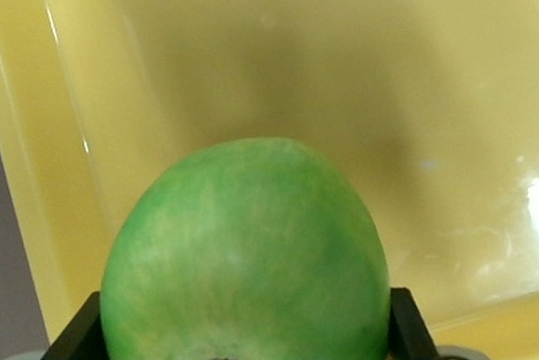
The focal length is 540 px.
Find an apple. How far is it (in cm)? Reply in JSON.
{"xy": [245, 285], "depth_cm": 11.4}
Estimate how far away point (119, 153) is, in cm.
25.2
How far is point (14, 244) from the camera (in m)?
0.269
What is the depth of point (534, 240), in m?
0.198
